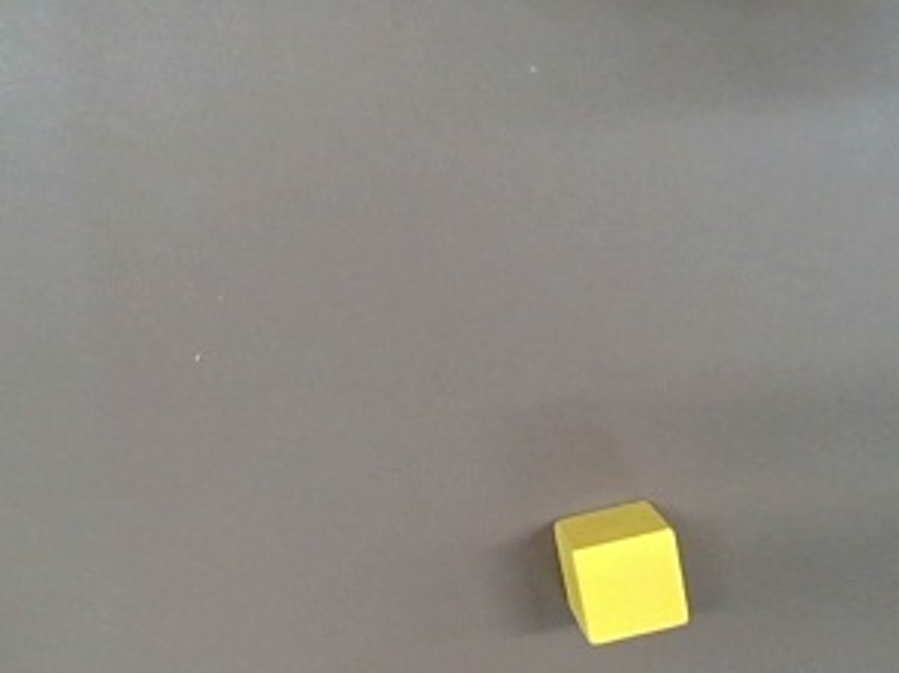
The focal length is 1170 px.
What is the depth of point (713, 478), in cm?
59.2
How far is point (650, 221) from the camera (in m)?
0.562
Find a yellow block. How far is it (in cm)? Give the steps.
Pixel: (619, 553)
Endpoints: (609, 511), (636, 635)
Apparent size = sqrt((636 - 609)^2 + (635 - 511)^2) = 127 px
Physical size ≈ 6.1 cm
Depth = focal length * physical size / apparent size = 1170 * 6.1 / 127 = 56.2 cm
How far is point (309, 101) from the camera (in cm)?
54.6
